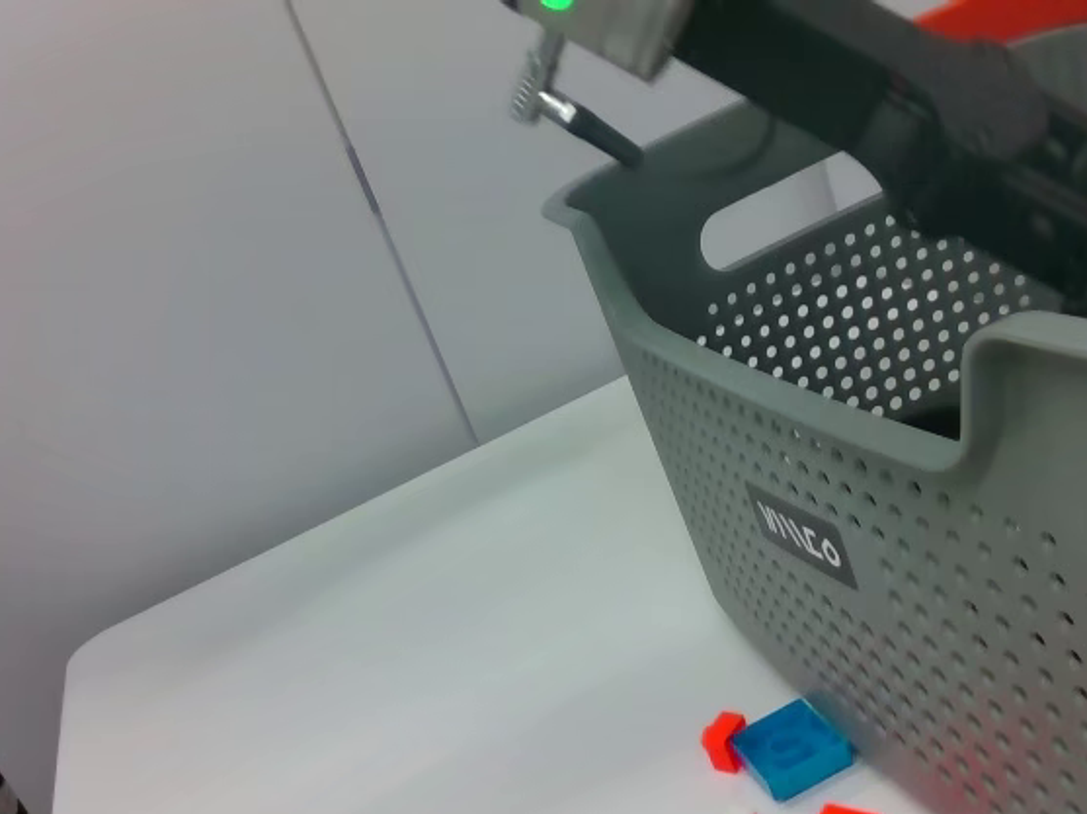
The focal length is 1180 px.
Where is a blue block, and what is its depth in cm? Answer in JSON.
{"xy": [791, 750], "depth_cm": 41.4}
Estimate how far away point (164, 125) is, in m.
0.743
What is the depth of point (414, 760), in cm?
52.3
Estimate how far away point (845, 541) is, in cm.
33.0
